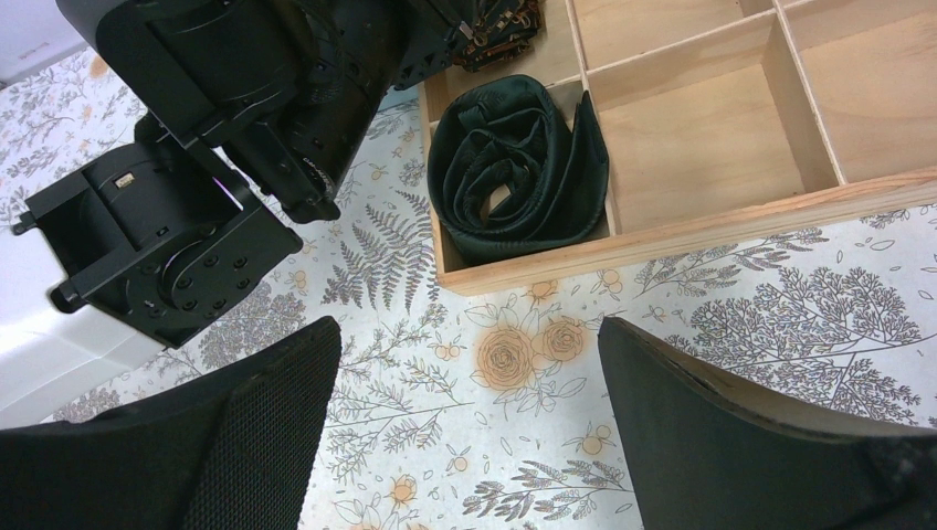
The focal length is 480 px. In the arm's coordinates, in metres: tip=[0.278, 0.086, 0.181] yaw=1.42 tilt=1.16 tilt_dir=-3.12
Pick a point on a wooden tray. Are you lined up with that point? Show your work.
Wooden tray: at (766, 96)
Where the gripper would land if lowered vertically: (575, 361)
Error right in the picture ≈ 0.131 m
Error up in the picture ≈ 0.159 m
Picture right, in the arm's axes = (cos(yaw), sin(yaw)) = (cos(1.42), sin(1.42)) = (0.150, 0.989)
Picture up, in the arm's axes = (-sin(yaw), cos(yaw)) = (-0.989, 0.150)
Move = error right × picture right + error up × picture up = 0.131 × (0.150, 0.989) + 0.159 × (-0.989, 0.150) = (-0.138, 0.153) m
Goal = tip + move = (0.278, 0.086) + (-0.138, 0.153) = (0.140, 0.239) m
Length of the move = √((-0.138)² + 0.153²) = 0.206 m
Lined up (within 0.02 m)? 0.206 ≥ 0.02, so no
